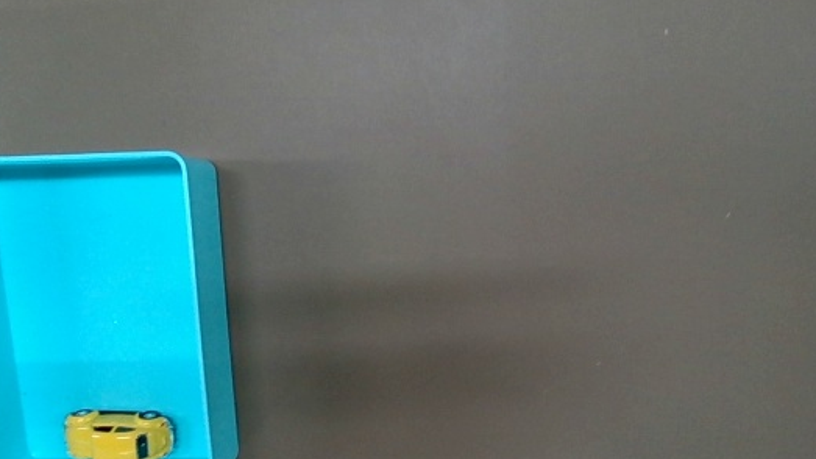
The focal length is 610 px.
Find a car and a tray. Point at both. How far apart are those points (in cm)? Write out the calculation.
Car: at (119, 437), depth ~ 57.4 cm
Tray: at (81, 273), depth ~ 58.7 cm
Gap across the image ~ 16.1 cm
Depth gap = 58.7 - 57.4 = 1.3 cm
Distance = sqrt(gap across the image**2 + depth gap**2) = sqrt(16.1**2 + 1.3**2) = 16.2 cm
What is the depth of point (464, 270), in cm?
57.3
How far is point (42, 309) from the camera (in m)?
0.595
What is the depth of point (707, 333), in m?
0.574
